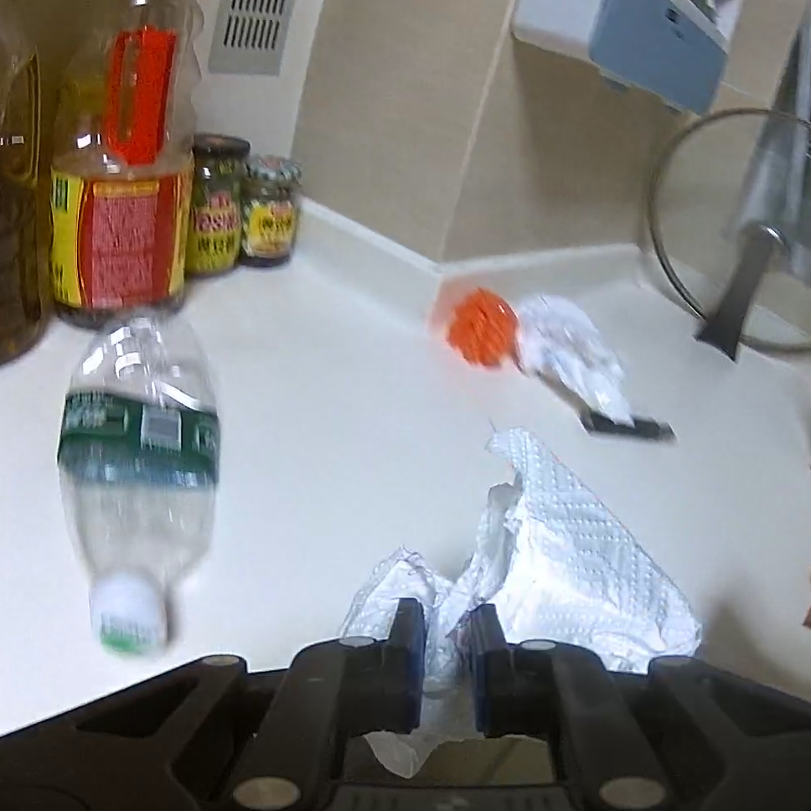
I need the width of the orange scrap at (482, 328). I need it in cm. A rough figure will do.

Roughly 5 cm.

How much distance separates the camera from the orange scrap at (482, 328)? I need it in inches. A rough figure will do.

Depth: 20 in.

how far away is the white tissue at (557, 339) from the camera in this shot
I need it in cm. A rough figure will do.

Roughly 49 cm.

